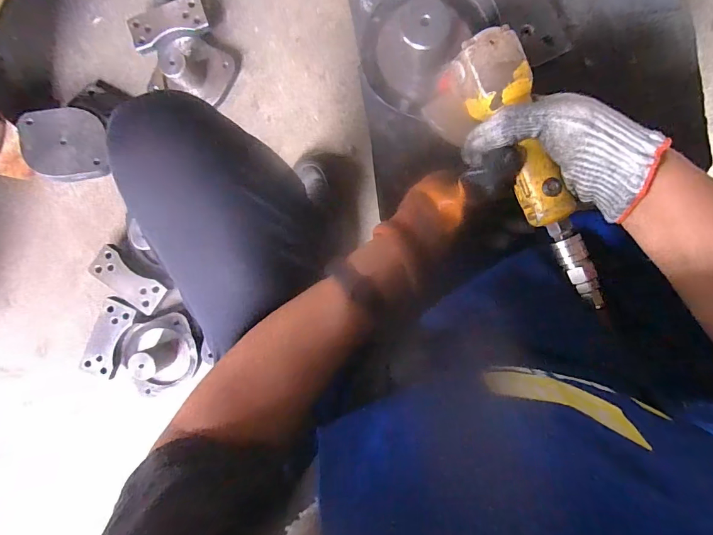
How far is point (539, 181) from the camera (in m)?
0.301
